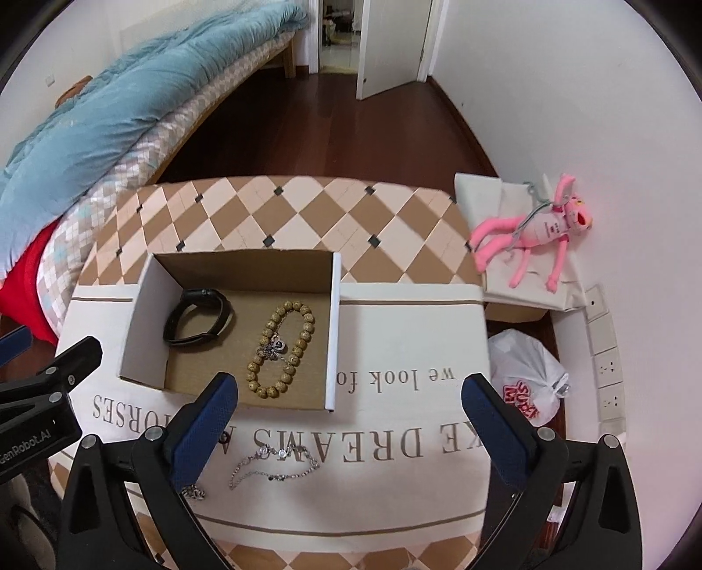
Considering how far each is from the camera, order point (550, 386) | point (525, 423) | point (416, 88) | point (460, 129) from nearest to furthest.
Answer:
point (525, 423) < point (550, 386) < point (460, 129) < point (416, 88)

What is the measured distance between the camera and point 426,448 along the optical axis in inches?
8.32

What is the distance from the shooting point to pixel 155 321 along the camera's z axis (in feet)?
0.692

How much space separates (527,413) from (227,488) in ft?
1.951

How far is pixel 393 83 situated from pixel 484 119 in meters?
0.846

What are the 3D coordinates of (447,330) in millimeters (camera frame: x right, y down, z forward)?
(101, 33, 261)

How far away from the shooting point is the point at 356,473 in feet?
0.657

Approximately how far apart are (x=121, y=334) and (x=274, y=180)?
28.6 centimetres

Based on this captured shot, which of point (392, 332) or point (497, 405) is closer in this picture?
point (497, 405)

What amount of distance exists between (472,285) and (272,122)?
4.552 ft

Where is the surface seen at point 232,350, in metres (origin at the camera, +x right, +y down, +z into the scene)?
(-0.111, 0.049, 0.240)

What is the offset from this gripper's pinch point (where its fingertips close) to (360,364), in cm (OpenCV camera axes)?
(1.0, 2.4, 11.4)

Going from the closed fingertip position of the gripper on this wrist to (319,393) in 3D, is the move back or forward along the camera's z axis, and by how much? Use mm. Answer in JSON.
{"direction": "forward", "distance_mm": 100}

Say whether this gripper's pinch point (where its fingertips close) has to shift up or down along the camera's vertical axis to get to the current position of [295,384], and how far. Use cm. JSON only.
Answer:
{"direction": "down", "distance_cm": 4.1}

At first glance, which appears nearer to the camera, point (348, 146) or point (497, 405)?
point (497, 405)

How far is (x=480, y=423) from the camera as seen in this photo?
0.086 metres

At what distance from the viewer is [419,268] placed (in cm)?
29.1

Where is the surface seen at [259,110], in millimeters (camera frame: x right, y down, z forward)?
(-523, -1105, 1247)

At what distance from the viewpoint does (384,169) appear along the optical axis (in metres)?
1.029

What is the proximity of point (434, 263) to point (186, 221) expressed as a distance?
322 millimetres

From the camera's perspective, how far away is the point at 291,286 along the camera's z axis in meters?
0.256

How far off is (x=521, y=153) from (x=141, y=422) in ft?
4.025

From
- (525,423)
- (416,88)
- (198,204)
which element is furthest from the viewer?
(416,88)

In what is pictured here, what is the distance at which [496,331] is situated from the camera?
731 mm

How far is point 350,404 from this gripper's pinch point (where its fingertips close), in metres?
0.114

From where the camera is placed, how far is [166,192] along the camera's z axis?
33.1 cm

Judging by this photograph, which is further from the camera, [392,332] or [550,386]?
[550,386]
